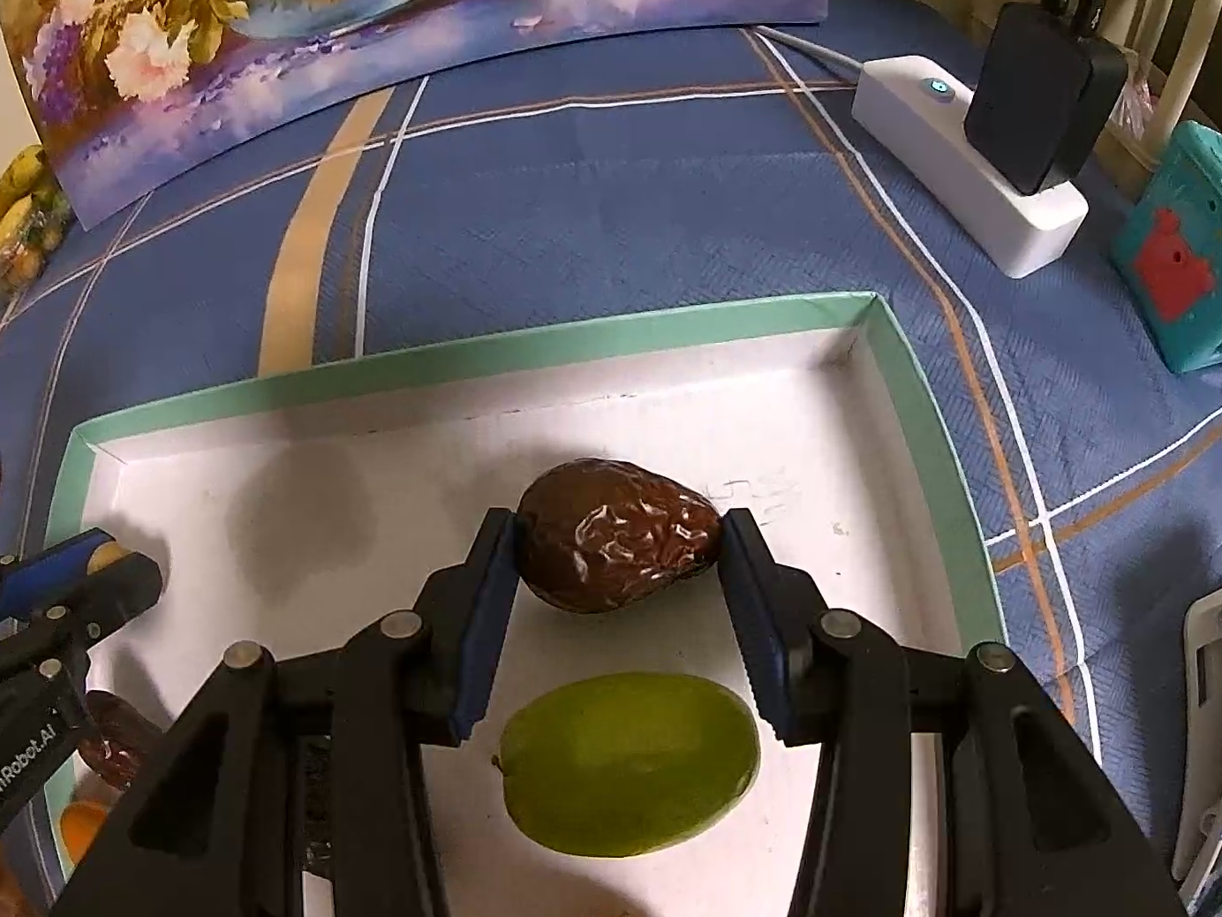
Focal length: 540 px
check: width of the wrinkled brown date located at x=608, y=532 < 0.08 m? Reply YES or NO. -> YES.
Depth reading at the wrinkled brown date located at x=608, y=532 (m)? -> 0.102 m.
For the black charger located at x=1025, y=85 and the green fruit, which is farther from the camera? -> The black charger.
